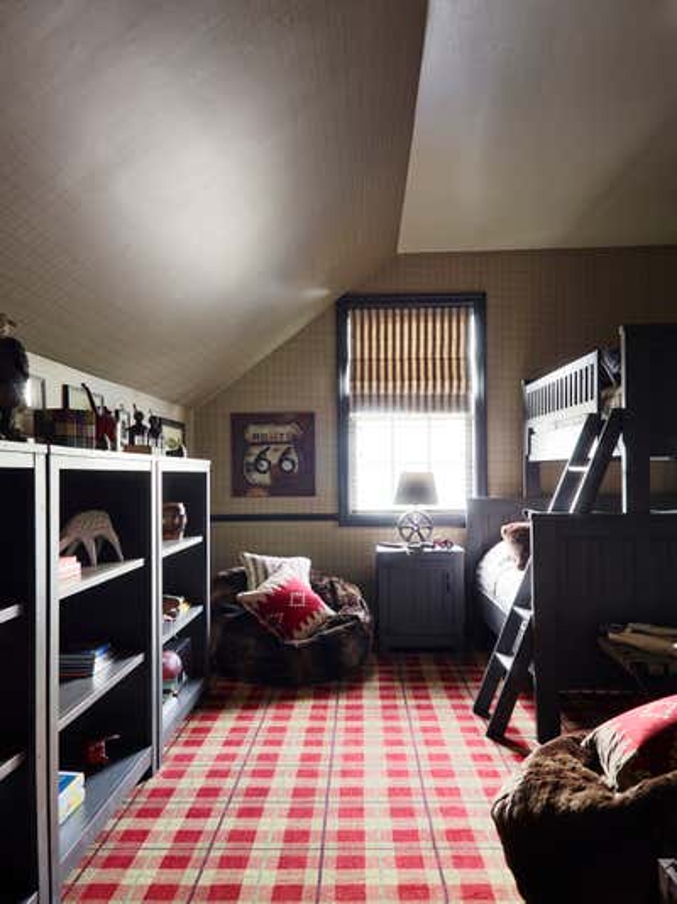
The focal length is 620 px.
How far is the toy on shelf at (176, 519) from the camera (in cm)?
315.0
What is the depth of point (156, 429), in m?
3.389
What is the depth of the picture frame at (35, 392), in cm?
251.6
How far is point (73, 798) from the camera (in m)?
1.990
